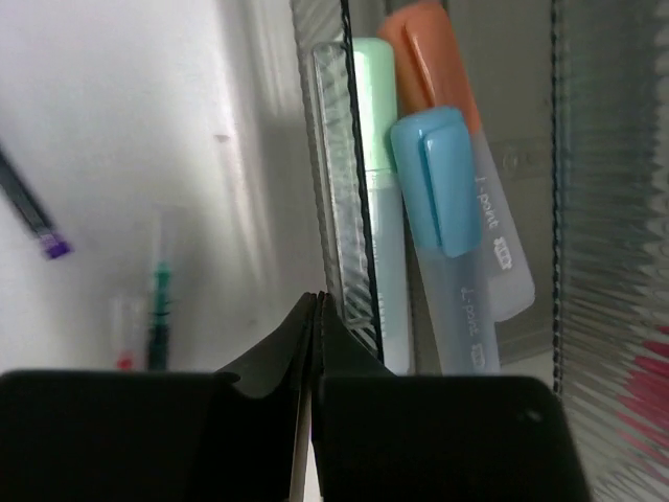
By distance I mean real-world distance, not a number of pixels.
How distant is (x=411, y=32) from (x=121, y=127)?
0.126 metres

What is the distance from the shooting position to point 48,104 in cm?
16.7

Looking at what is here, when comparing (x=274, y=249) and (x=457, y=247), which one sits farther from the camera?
(x=274, y=249)

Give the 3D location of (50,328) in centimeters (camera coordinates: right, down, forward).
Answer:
(-12.8, 3.2, 18.2)

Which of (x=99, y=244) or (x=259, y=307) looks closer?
(x=99, y=244)

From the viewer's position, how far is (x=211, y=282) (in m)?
0.198

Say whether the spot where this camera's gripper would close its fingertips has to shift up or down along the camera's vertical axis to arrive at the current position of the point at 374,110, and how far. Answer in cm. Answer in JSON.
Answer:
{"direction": "up", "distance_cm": 6.3}

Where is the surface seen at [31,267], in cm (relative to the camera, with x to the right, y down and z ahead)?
(-13.1, 0.4, 17.6)

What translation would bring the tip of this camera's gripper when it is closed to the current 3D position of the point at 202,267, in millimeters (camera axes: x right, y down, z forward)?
(-57, -12, 46)

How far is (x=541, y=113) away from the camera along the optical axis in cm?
22.8

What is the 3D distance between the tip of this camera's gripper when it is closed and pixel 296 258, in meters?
0.062

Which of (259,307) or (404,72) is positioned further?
(259,307)

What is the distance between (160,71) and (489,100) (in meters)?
0.165

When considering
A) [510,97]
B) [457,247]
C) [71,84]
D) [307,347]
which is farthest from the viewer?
[510,97]

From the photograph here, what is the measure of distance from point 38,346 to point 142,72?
5.11 inches

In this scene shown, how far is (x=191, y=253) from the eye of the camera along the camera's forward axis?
193mm

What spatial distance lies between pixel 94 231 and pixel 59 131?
0.143 ft

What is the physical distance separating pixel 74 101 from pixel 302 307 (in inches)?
5.26

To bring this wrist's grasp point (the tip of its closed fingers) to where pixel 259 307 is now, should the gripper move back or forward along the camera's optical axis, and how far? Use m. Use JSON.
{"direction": "forward", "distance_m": 0.058}

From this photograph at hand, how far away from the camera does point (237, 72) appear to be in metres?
0.185

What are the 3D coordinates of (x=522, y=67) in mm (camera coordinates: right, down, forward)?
(102, -103, 221)

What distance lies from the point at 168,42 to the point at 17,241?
0.107 metres

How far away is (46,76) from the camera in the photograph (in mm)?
165

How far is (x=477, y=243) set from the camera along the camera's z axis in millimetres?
132

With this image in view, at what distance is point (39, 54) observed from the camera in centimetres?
16.3

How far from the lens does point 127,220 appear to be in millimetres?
183

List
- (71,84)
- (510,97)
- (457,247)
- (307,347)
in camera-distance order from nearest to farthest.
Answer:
(307,347)
(457,247)
(71,84)
(510,97)
